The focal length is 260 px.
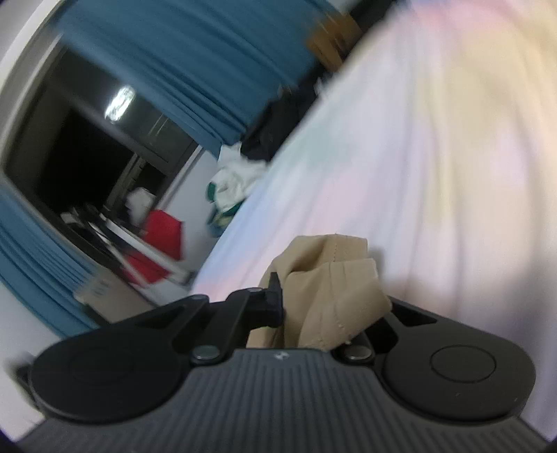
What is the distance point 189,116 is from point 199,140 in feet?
0.499

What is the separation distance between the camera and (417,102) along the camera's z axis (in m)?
0.219

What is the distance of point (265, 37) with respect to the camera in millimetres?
1251

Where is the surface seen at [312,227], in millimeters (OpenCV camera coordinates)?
(28, 10, 255)

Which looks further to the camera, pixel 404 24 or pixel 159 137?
pixel 159 137

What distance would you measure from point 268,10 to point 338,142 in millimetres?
1480

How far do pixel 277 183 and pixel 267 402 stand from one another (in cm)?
36.8

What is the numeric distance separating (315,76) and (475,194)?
1.466 m

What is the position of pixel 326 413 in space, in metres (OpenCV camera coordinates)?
(0.009, 0.039, 0.040)

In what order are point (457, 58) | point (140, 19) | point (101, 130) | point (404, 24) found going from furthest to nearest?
point (101, 130)
point (140, 19)
point (404, 24)
point (457, 58)

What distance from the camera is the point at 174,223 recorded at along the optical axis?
116.1 cm

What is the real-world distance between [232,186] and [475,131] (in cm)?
91.4

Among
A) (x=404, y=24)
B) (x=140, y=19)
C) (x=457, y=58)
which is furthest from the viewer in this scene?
(x=140, y=19)

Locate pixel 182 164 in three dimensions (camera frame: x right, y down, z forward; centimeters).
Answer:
(-58.8, -31.1, 142.3)

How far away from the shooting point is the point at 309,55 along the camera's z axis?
52.41 inches

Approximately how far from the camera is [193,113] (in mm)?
1253

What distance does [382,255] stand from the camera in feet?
0.542

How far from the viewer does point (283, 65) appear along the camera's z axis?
1318 millimetres

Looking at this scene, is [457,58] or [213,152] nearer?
[457,58]

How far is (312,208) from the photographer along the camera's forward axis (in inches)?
10.94

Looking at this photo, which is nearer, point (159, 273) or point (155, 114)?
point (159, 273)

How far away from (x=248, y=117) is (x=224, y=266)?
1.168m

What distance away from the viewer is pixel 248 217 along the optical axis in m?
0.406
